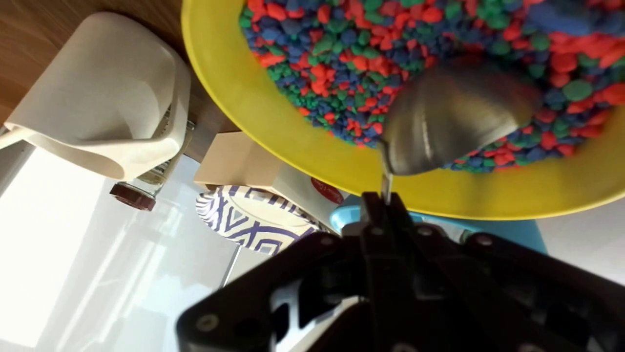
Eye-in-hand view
Question: In three-dimensional space, how far apart are the silver ladle at (453,107) and the cereal at (332,73)?
Answer: About 2.7 inches

Question: Do you know how wide the silver ladle is?
Answer: About 1.4 inches

Question: Does the silver ladle or the cereal sit farther from the camera?
Answer: The cereal

